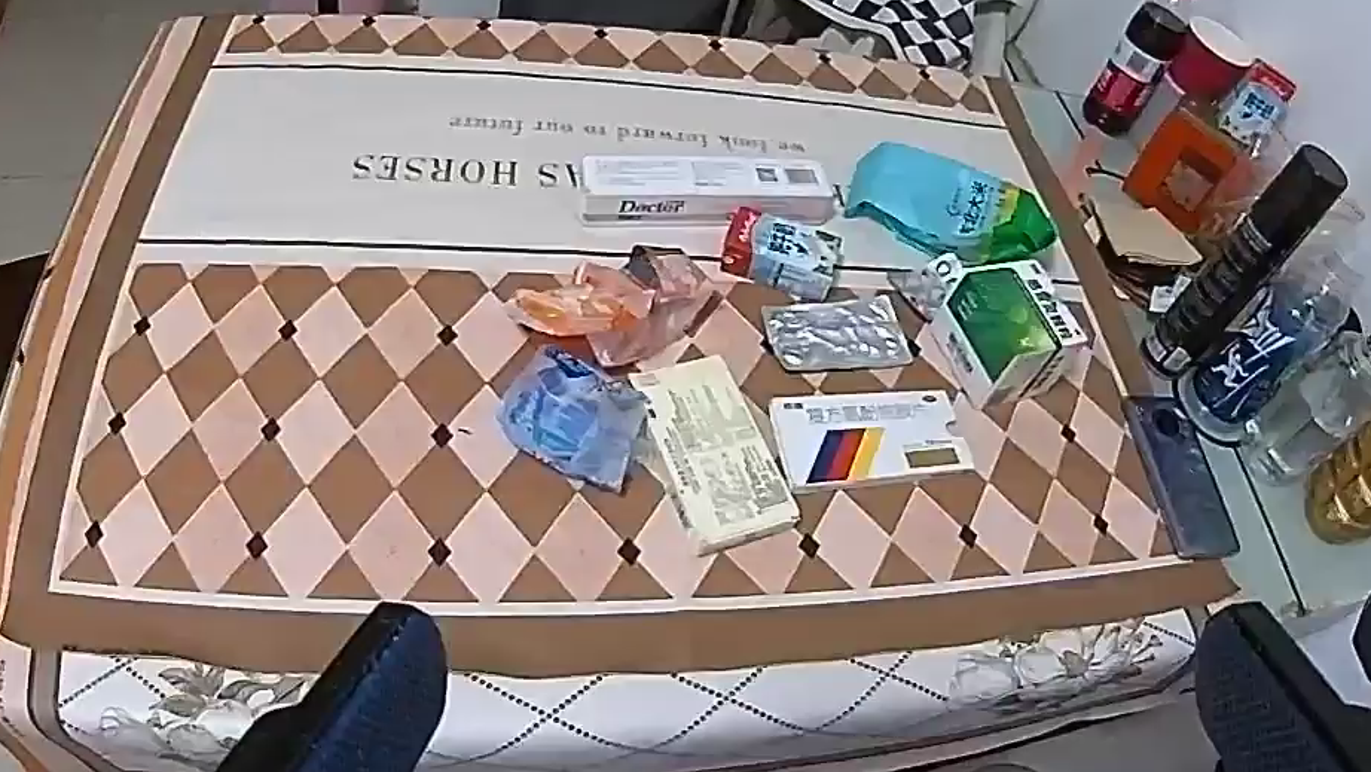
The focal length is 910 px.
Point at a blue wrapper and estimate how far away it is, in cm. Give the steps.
Pixel: (573, 420)
Opposite edges: (508, 383), (640, 449)
Size in the image = √((640 - 508)² + (449 - 383)²) = 148 px
Physical size ≈ 9.7 cm
Distance = focal length · physical size / size in the image = 910 · 9.7 / 148 = 59.6 cm
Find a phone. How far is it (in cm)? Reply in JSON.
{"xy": [1182, 457], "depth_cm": 74.4}
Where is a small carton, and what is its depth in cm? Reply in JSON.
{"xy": [784, 252], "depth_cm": 70.9}
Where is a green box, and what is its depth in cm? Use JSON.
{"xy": [1011, 330], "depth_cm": 67.8}
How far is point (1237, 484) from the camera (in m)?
0.75
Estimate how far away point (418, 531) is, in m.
0.52
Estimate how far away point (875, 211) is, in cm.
80.3
